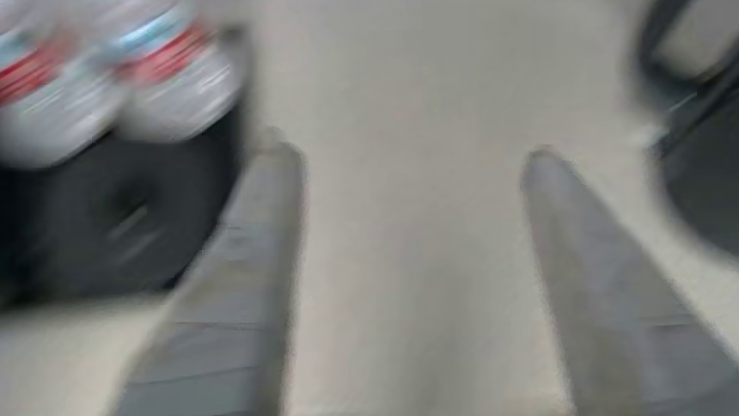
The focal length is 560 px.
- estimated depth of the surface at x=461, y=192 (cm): 40
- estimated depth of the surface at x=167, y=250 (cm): 39
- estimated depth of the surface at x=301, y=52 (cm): 47
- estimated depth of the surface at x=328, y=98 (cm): 45
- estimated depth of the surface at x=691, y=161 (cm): 35
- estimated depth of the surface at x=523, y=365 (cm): 35
